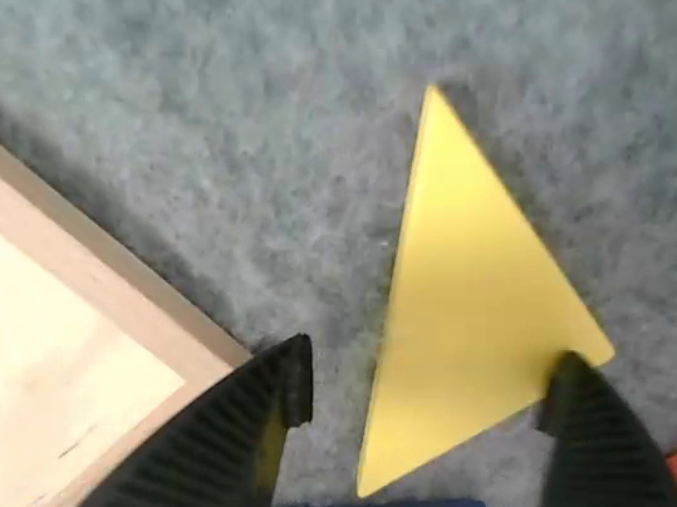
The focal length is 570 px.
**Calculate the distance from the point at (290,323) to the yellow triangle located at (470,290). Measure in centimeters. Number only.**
4.0

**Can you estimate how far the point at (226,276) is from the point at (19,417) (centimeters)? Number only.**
6.5

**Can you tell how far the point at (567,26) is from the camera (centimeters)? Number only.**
10.2

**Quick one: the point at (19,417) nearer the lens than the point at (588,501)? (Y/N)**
N

